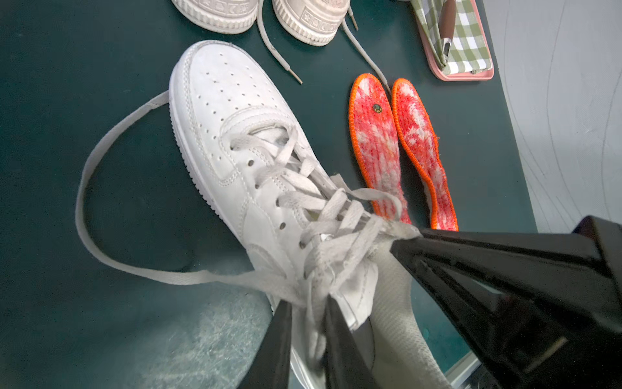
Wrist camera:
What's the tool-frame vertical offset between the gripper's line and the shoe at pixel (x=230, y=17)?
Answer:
Up 127 mm.
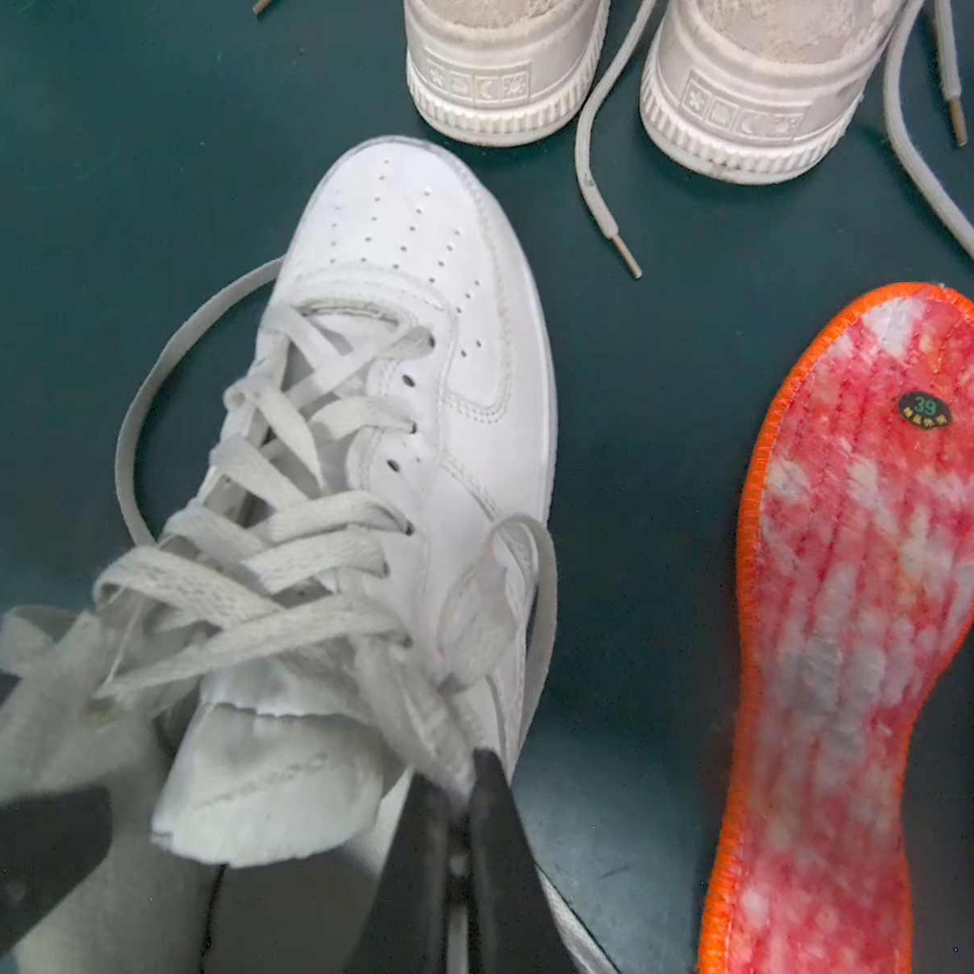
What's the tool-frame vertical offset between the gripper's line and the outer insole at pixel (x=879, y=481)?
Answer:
Up 7 mm.
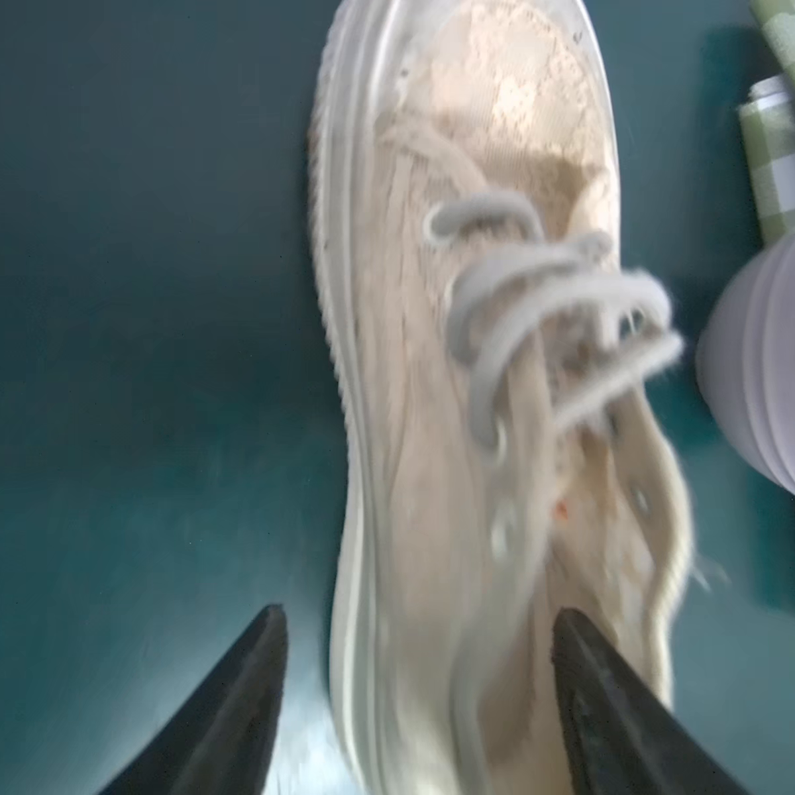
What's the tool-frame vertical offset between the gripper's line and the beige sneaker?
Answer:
Up 33 mm.
